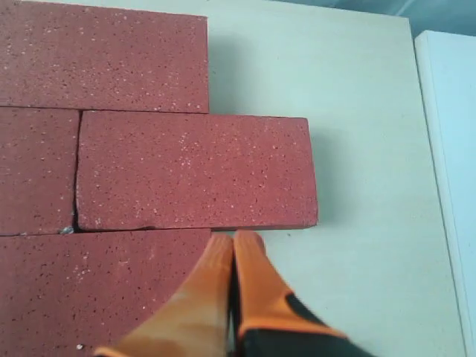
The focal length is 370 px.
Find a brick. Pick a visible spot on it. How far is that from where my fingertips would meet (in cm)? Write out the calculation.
Where the fingertips would meet: pixel (235, 259), depth ≈ 12.0 cm
Brick: pixel (159, 170), depth ≈ 35.8 cm
Ahead = object depth - fingertip depth = 35.8 - 12.0 = 23.8 cm
Right of the fingertips ≈ -7.5 cm
Down from the fingertips ≈ -2.4 cm
Straight-line distance = sqrt(ahead^2 + right^2 + down^2) = sqrt(23.8^2 + (-7.5)^2 + (-2.4)^2) = 25.1 cm
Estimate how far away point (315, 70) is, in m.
0.481
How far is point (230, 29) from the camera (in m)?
0.476
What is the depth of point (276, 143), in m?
0.387
